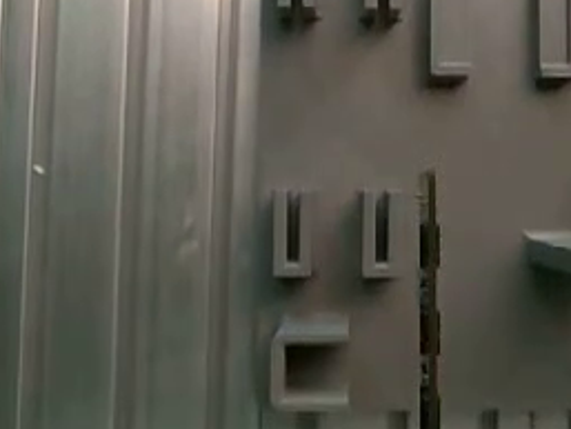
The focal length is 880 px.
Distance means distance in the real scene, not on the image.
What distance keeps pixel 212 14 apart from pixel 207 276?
0.374 ft

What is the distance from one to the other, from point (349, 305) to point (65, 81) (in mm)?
157

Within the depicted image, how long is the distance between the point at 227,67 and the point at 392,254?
0.357 feet

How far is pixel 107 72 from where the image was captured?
1.275 feet

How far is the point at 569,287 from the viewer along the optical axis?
373 mm

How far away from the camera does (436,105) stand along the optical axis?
0.375m

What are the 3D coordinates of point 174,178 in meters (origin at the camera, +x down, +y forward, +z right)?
(-0.016, 0.388, -0.047)

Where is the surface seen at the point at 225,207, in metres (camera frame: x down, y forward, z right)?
(-0.003, 0.387, -0.025)

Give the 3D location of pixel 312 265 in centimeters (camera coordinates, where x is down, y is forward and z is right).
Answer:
(2.1, 38.0, 1.2)

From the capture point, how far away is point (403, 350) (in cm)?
37.9

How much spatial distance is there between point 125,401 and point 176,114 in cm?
12.5

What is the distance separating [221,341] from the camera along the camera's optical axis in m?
0.389

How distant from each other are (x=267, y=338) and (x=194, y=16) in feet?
0.470

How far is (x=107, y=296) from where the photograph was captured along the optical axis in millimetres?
392

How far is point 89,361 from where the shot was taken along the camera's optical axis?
0.393m

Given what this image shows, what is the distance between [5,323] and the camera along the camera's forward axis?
0.395m

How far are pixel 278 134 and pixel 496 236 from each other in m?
0.103

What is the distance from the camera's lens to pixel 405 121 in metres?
0.376
